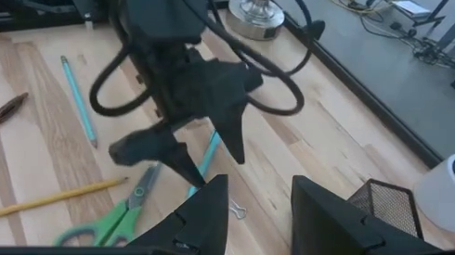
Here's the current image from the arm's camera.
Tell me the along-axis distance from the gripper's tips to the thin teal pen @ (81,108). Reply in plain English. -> The along-axis distance from the fingertips to the thin teal pen @ (81,108) works out to 0.31 meters.
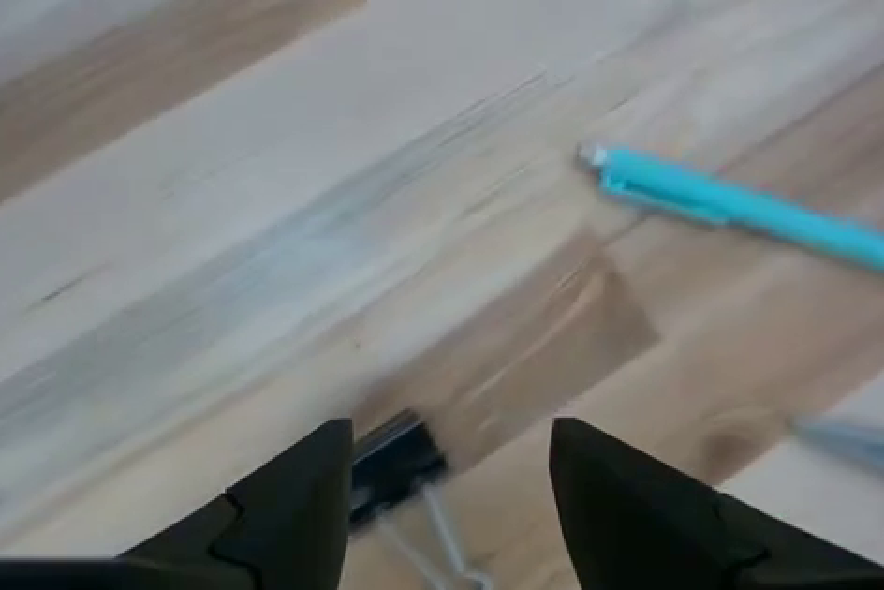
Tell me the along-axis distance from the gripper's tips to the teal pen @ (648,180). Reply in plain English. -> The along-axis distance from the fingertips to the teal pen @ (648,180) works out to 0.08 meters.
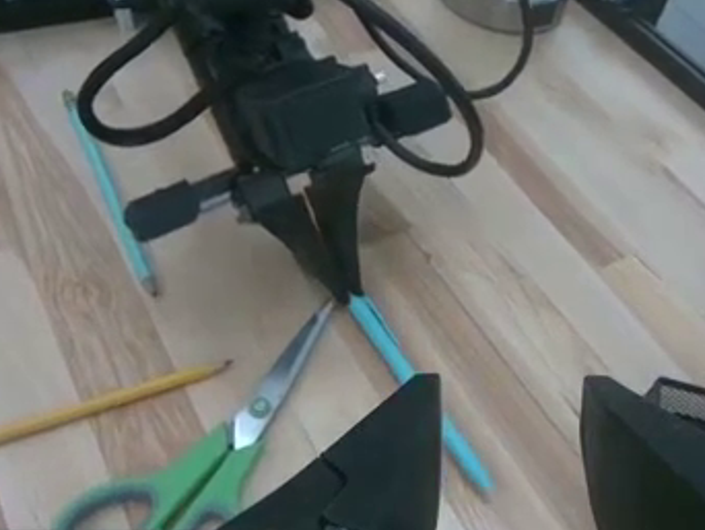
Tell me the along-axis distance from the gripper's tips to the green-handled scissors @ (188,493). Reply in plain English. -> The along-axis distance from the fingertips to the green-handled scissors @ (188,493) works out to 0.16 meters.
